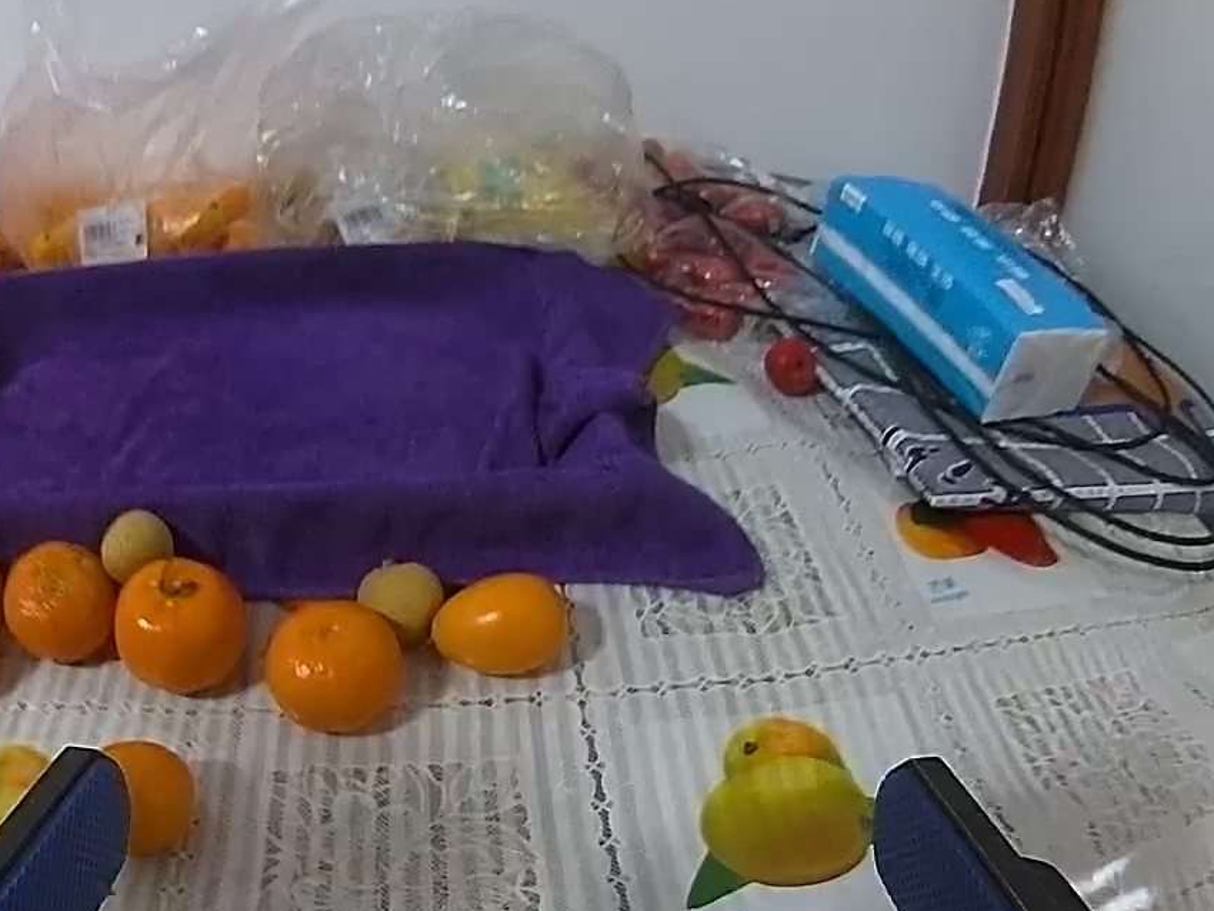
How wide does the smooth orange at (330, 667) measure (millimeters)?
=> 40 millimeters
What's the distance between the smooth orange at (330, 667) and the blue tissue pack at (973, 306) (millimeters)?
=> 326 millimeters
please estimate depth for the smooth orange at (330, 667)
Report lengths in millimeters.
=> 248 millimeters
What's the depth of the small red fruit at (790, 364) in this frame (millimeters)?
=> 404 millimeters
